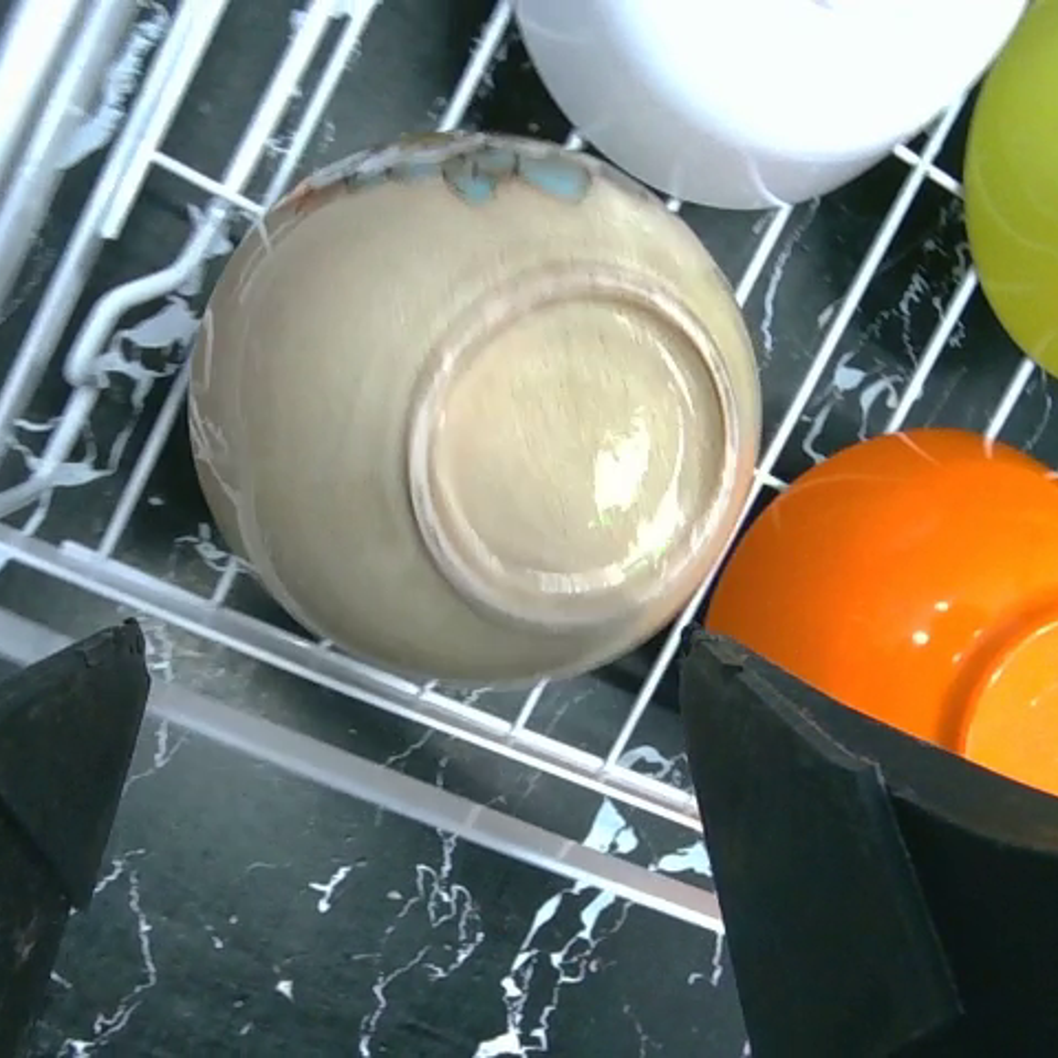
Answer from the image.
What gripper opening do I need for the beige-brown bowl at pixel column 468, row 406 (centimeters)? Maybe 9.6 centimeters.
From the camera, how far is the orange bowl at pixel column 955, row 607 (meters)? It's roughly 0.200 meters from the lens.
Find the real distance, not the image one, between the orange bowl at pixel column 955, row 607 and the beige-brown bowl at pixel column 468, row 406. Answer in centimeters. I get 12.4 centimeters.
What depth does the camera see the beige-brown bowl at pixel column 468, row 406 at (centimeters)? Looks like 14.0 centimeters.
